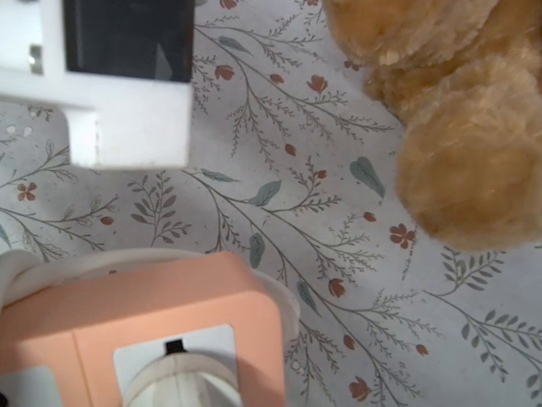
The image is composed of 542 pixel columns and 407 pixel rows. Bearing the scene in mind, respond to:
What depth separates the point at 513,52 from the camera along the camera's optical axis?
248mm

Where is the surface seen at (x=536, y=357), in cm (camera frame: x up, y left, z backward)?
(-9.1, -15.8, -25.5)

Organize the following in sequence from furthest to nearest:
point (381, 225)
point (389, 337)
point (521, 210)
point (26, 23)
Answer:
point (381, 225) > point (389, 337) > point (521, 210) > point (26, 23)

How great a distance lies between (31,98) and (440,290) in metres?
0.26

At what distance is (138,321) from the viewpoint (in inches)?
3.23

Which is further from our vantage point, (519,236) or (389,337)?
(389,337)

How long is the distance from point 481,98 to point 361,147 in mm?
110

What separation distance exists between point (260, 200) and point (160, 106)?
166 mm

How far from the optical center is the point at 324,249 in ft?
0.81

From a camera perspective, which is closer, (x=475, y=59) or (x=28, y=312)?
(x=28, y=312)

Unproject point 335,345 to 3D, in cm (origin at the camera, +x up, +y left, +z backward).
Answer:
(-8.1, -3.7, -22.2)

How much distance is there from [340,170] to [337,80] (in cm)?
7.9

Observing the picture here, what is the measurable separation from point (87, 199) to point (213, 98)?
12.1 centimetres

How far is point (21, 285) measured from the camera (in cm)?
8.8

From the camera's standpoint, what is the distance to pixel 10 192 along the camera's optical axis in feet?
0.67

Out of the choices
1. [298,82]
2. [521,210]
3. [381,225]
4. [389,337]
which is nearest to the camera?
[521,210]

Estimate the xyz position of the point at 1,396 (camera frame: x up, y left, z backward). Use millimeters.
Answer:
(-47, 70, -74)

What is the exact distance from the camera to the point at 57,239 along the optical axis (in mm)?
199

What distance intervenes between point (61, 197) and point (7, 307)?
14.6cm

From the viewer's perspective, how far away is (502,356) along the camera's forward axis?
0.816 feet

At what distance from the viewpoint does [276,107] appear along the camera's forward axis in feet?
0.95

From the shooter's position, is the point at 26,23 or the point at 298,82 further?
the point at 298,82

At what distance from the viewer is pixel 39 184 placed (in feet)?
0.69
